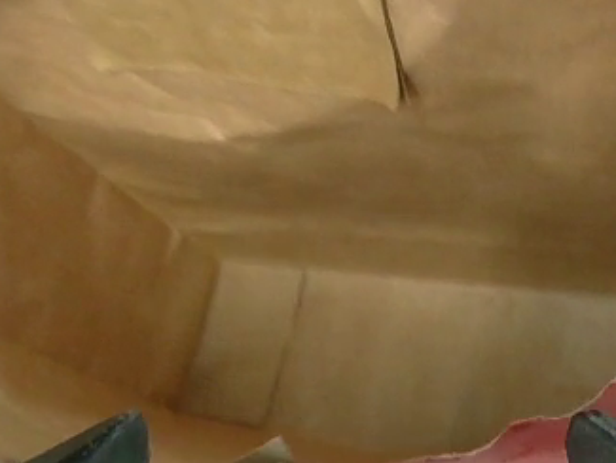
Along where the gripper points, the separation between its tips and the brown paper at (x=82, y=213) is 21.4 centimetres.
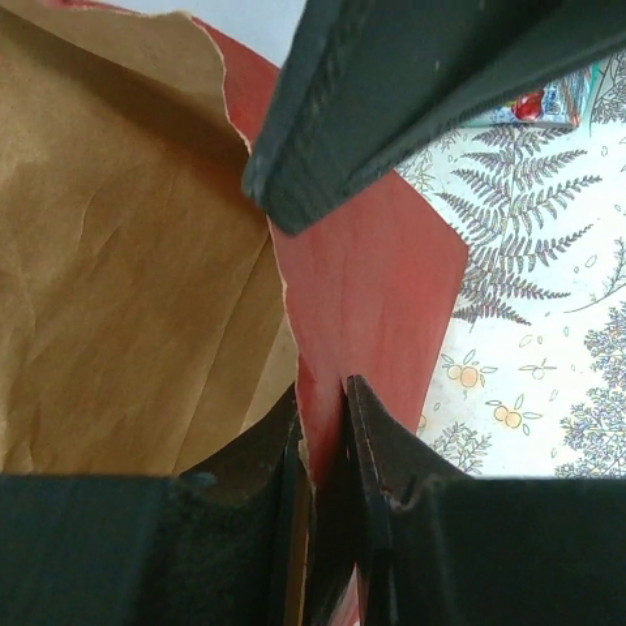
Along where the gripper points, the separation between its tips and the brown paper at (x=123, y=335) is 8.0 centimetres.
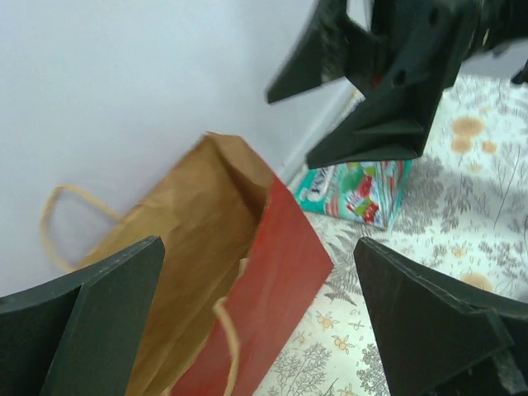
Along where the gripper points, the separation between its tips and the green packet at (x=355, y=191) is 26.7 centimetres.
